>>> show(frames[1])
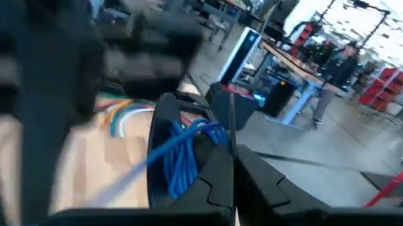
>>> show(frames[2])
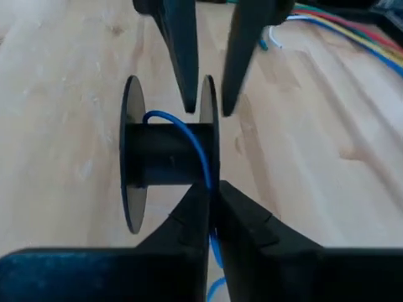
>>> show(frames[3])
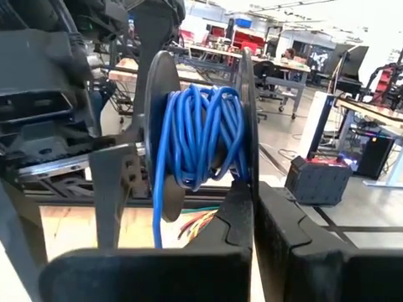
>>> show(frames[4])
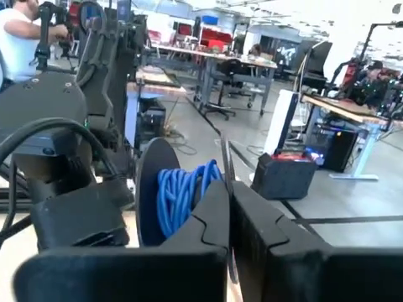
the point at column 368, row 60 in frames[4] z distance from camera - 3.36 meters.
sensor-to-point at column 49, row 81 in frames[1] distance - 0.09 meters.
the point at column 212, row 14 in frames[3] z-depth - 4.92 meters.
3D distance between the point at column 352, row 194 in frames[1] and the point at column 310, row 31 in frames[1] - 2.21 meters.
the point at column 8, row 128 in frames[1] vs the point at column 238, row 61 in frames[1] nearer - The point at column 8, row 128 in frames[1].
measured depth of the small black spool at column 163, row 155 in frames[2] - 0.11 meters.
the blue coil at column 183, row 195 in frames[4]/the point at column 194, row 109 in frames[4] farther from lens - The point at column 194, row 109 in frames[4].
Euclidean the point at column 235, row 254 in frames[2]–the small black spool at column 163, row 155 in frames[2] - 0.05 meters.
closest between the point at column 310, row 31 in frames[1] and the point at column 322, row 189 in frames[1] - The point at column 322, row 189 in frames[1].
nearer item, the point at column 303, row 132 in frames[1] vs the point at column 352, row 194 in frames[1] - The point at column 352, row 194 in frames[1].
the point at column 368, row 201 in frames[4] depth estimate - 2.68 meters.
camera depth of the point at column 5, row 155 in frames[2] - 0.17 meters.
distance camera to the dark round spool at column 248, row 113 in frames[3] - 0.10 meters.
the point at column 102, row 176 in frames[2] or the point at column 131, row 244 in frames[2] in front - The point at column 131, row 244 in frames[2].
